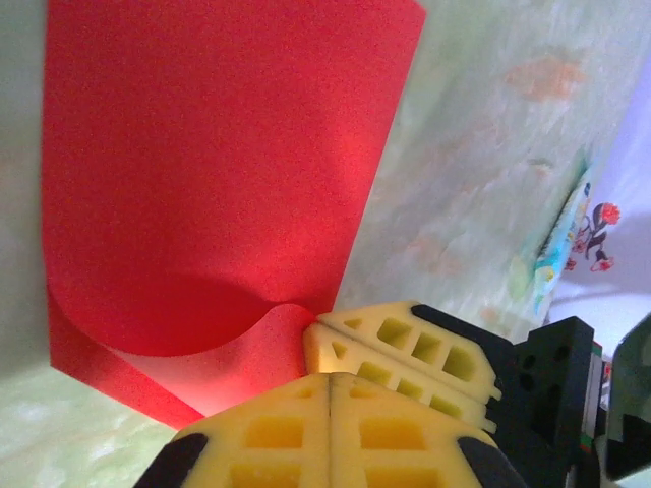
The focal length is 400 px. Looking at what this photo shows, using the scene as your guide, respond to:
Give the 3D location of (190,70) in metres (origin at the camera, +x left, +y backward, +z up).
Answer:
(0.029, -0.087, 0.038)

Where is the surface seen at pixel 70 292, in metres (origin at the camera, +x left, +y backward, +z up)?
(0.054, -0.084, -0.010)

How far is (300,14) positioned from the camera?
0.101 m

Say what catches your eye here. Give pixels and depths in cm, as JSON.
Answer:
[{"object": "paper", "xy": [203, 153], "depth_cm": 9.6}, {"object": "teal-and-white card", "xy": [555, 248], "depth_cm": 39.6}]

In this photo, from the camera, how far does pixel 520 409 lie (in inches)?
5.00

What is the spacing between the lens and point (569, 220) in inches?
15.85

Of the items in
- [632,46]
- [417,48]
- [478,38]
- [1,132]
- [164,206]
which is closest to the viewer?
[1,132]

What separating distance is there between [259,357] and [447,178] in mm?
125

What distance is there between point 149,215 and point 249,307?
1.81 inches

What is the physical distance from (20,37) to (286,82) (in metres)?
0.057

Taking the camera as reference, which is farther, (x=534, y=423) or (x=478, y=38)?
(x=478, y=38)

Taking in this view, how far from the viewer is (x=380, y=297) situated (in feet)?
0.618

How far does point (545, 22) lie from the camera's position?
219mm

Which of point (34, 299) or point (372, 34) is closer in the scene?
point (34, 299)

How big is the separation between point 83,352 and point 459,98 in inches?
6.69

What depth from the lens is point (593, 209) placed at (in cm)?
59.1

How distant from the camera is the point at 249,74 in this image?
97 millimetres

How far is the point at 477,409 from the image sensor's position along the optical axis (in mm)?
123
